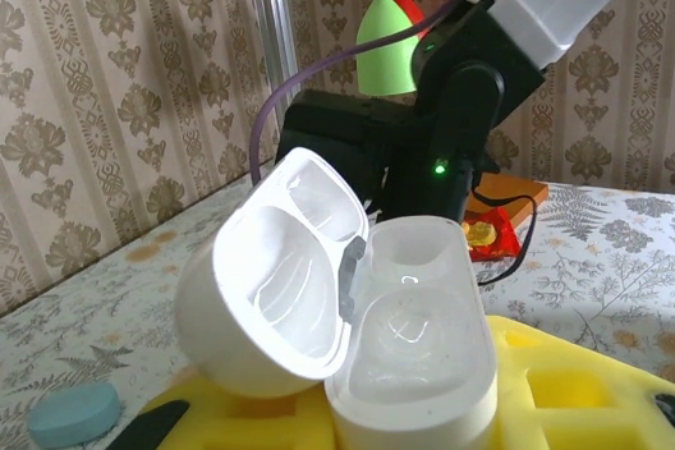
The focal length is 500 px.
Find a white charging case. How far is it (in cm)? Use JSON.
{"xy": [301, 297], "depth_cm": 6.7}
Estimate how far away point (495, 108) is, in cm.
27.4
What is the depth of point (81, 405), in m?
0.375
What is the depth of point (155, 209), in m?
0.709
